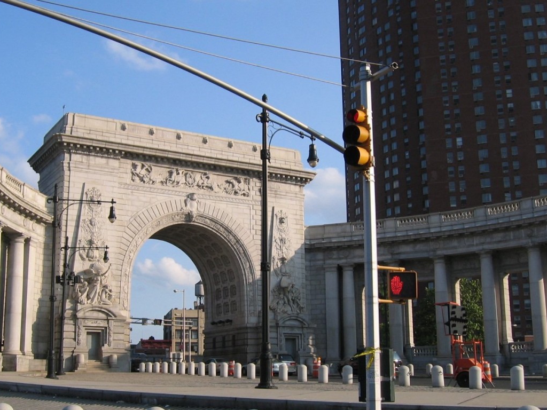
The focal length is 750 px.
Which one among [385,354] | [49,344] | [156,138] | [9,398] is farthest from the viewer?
[156,138]

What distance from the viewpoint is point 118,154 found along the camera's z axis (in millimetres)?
57656

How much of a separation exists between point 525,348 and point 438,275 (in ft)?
29.0

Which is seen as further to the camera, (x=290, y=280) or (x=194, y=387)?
(x=290, y=280)

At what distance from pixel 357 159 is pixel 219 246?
165 ft

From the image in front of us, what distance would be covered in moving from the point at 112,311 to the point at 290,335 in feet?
52.2

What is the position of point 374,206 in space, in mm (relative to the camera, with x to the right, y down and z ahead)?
(2080, 39, 15537)

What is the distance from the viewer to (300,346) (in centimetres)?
6310

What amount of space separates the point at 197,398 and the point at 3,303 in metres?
35.6

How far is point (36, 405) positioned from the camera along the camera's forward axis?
21.2 meters

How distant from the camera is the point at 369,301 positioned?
14644 mm

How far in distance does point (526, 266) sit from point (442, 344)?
8704mm

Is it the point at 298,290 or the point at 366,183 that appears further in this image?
the point at 298,290

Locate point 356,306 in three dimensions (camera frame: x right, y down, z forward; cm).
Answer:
(711, 872, 6479)

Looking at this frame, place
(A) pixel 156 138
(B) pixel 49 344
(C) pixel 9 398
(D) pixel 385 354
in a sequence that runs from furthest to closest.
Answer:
(A) pixel 156 138 > (B) pixel 49 344 > (C) pixel 9 398 > (D) pixel 385 354

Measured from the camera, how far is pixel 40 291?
5381 centimetres

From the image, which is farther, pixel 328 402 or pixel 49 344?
pixel 49 344

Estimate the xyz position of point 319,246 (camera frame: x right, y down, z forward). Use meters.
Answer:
(4.03, 3.61, 65.56)

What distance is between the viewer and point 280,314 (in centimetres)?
6242

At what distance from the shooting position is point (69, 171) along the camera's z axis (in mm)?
55207

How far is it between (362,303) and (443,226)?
35.6 ft

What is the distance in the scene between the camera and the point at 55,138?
2178 inches

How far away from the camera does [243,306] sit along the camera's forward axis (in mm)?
62066
